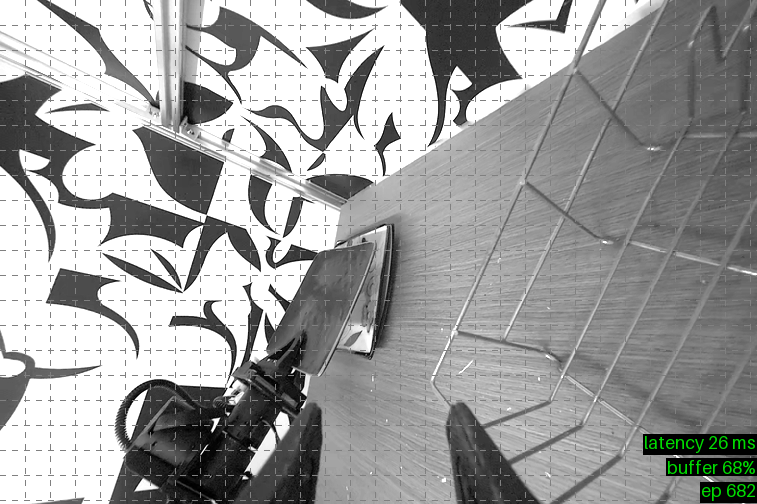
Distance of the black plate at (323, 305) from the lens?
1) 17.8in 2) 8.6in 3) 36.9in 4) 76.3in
1) 17.8in
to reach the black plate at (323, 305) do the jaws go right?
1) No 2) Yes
1) No
